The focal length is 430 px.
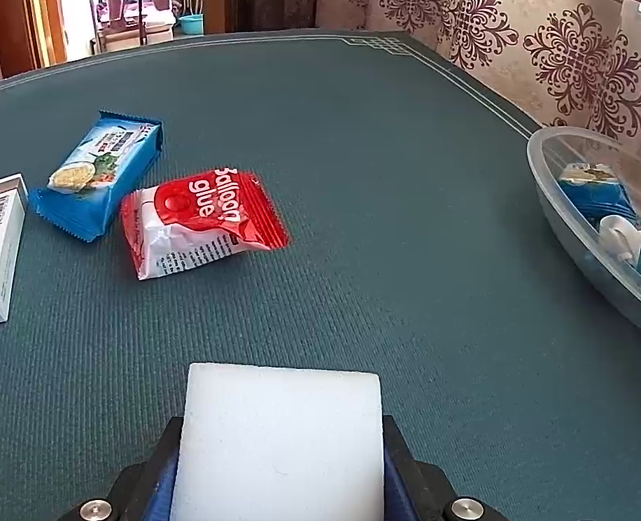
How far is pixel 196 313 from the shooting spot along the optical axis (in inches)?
6.89

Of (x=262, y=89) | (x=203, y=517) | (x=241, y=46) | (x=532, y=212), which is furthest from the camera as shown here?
(x=241, y=46)

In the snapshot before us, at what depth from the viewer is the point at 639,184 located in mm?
308

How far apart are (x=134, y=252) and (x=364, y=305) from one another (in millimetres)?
101

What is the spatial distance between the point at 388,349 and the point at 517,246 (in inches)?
4.52

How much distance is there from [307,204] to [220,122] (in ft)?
0.38

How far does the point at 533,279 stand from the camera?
0.21 meters

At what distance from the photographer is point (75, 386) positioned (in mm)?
142

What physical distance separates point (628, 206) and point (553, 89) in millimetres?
338

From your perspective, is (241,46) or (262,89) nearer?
(262,89)

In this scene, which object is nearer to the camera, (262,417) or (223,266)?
(262,417)

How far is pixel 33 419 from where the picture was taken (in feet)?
0.42

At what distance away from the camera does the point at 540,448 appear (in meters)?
0.14

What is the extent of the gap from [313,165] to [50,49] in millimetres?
1588

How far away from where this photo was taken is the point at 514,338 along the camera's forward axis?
7.21 inches

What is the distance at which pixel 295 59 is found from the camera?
418mm

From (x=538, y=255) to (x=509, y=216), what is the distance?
36 mm

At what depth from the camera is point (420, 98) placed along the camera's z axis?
1.230ft

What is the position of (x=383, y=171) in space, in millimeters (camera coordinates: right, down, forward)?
(41, -57, 271)

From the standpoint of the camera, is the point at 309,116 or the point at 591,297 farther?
the point at 309,116

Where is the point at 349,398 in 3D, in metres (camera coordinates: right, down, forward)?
(0.008, 0.034, 0.105)

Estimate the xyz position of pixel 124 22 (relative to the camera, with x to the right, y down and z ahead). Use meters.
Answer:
(-1.318, -1.739, 2.494)

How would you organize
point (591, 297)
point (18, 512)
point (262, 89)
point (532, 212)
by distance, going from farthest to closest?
1. point (262, 89)
2. point (532, 212)
3. point (591, 297)
4. point (18, 512)
